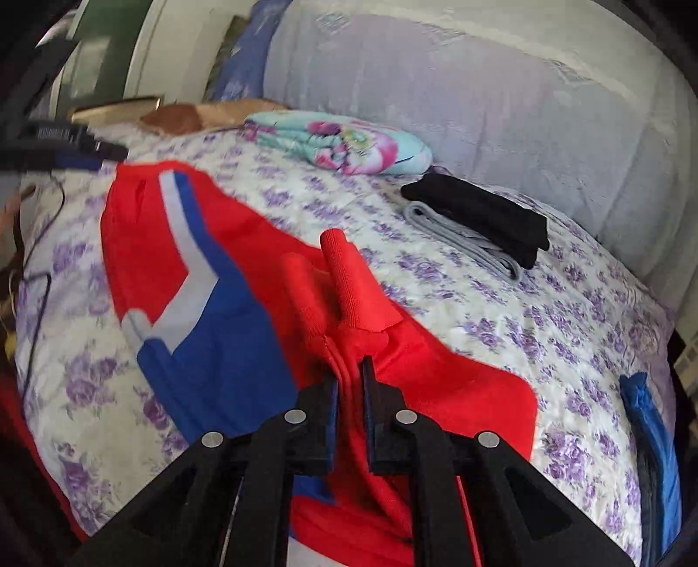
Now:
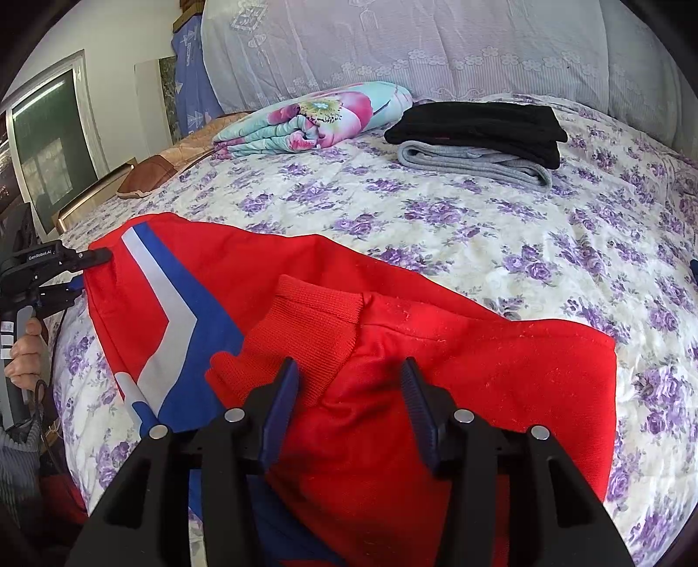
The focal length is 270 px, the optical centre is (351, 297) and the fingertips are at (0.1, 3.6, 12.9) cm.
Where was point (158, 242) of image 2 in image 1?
[192, 197]
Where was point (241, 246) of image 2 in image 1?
[267, 231]
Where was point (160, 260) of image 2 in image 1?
[190, 214]
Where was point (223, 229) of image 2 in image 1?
[252, 209]
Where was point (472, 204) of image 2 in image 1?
[452, 274]
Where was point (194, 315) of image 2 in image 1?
[216, 276]
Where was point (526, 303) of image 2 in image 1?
[474, 357]
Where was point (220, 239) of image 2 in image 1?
[249, 216]
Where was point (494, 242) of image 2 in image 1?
[461, 308]
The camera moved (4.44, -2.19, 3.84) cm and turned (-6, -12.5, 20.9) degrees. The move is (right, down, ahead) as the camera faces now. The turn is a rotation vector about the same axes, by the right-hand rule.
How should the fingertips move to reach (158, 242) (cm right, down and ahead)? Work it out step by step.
In image 1: (192, 197)
Lens distortion: too large to triangulate
Estimated depth ≈ 21.5 cm
Right of the camera ≈ -19.3 cm
Down from the camera ≈ -5.5 cm
Offset = (right, down, depth) - fingertips = (-19.3, -5.5, 21.5) - (0.1, 3.6, 12.9) = (-19.4, -9.1, 8.6) cm
Between the fingers? no
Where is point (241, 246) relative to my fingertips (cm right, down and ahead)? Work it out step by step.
In image 1: (267, 231)
Lens distortion: small
Corrected for the turn = (267, 231) rotated by (6, 12.5, -20.9) degrees = (304, 228)
Parallax in x = 304 - 241 = 63 px
Pixels from centre = 304 - 351 = -47 px
Depth = (focal length * move right - pixels from centre * move ahead) / parallax = (270 * 4.44 - (-47) * 3.84) / 63 = (1198.8 - (-180.48)) / 63 = 1379.28 / 63 = 21.9 cm
Right of the camera ≈ -9.5 cm
Down from the camera ≈ -4.5 cm
Offset = (right, down, depth) - fingertips = (-9.5, -4.5, 21.9) - (0.1, 3.6, 12.9) = (-9.6, -8.1, 9.0) cm
Between the fingers? no
